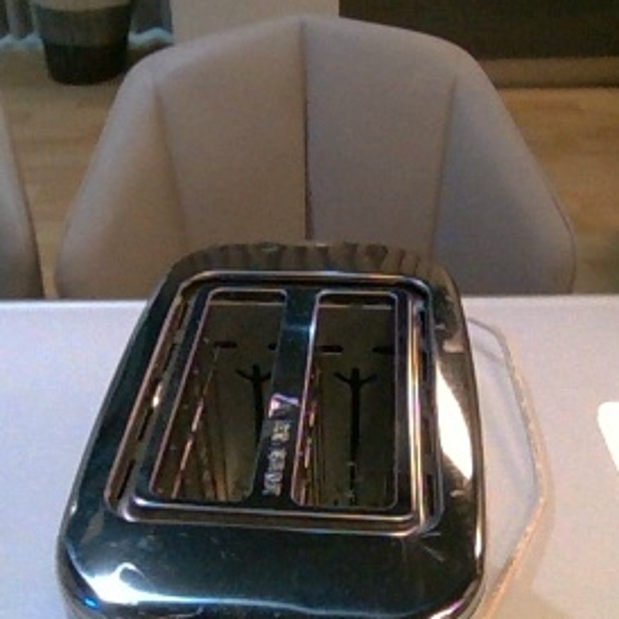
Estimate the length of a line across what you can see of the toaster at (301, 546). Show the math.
Physical size ≈ 14.4 cm
Endpoints: (59, 546), (484, 546)
Size in pixels = 484 - 59 = 425 px
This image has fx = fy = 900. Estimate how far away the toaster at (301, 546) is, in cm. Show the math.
Depth = focal length · physical size / size in pixels = 900 · 14.4 / 425 = 30.5 cm
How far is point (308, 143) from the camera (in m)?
0.924
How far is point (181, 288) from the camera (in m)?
0.447
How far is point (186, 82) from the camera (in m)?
0.886
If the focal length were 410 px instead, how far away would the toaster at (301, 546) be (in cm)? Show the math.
Depth = focal length · physical size / size in pixels = 410 · 14.4 / 425 = 13.9 cm
